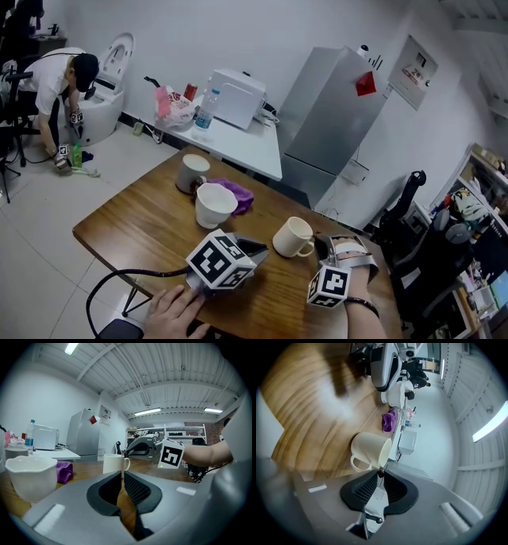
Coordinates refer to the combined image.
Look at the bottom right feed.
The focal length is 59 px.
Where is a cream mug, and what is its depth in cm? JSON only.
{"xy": [371, 455], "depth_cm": 12.0}
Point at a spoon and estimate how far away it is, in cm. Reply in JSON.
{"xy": [380, 472], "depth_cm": 10.5}
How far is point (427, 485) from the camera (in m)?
0.651
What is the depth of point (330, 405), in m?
0.079
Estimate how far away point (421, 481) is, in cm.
70.1
